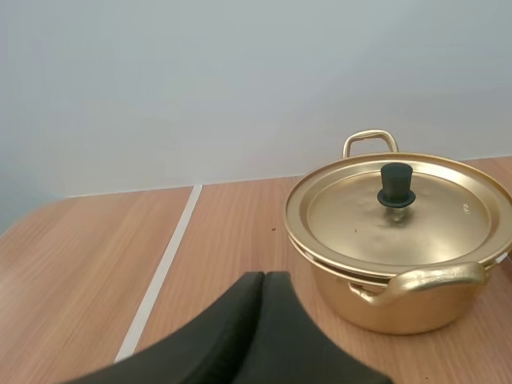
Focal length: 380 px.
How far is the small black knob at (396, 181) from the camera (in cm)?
27.3
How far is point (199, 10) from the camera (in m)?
0.393
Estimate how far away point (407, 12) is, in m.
0.398
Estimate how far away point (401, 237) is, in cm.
25.1
